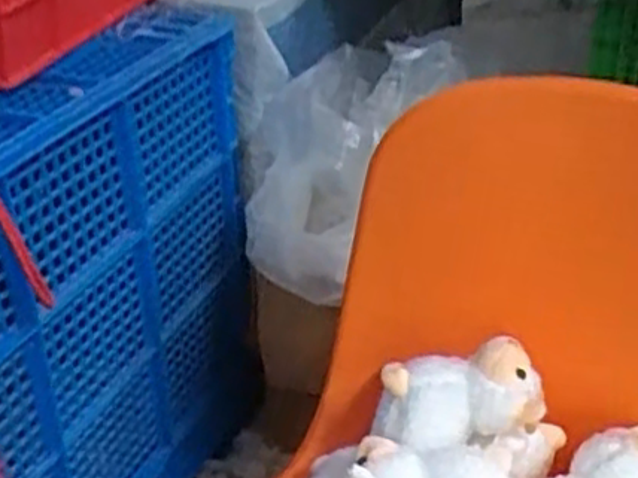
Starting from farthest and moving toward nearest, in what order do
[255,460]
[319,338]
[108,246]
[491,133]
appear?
[255,460], [319,338], [108,246], [491,133]

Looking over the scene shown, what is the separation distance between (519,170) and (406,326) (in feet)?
0.914

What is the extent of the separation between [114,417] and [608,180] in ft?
1.752

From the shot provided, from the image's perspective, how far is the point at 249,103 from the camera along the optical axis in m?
1.003

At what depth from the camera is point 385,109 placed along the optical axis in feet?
3.367

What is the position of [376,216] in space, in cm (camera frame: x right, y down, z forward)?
(5.1, -2.0, 84.7)

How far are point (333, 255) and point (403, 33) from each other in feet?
0.947

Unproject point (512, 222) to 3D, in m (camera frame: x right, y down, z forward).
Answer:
(0.150, -0.013, 0.737)

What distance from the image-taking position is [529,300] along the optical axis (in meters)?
0.798

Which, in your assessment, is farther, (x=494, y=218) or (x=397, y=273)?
(x=397, y=273)

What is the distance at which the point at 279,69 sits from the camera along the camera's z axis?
0.998m

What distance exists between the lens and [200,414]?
3.614ft

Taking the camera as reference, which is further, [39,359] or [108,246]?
[108,246]

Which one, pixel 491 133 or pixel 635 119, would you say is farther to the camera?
pixel 491 133

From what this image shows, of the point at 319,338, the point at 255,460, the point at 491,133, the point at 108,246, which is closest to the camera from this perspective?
the point at 491,133

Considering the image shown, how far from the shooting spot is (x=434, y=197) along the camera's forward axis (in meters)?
0.779

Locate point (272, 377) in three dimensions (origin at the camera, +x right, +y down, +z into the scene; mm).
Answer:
(-52, 153, 1029)

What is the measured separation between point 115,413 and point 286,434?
217 millimetres

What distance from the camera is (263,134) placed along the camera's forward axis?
991 mm

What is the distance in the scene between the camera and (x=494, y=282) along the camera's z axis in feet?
2.650

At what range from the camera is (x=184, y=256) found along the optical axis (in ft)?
3.138

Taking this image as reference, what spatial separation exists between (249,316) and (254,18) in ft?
1.034

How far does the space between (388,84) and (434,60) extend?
0.072m
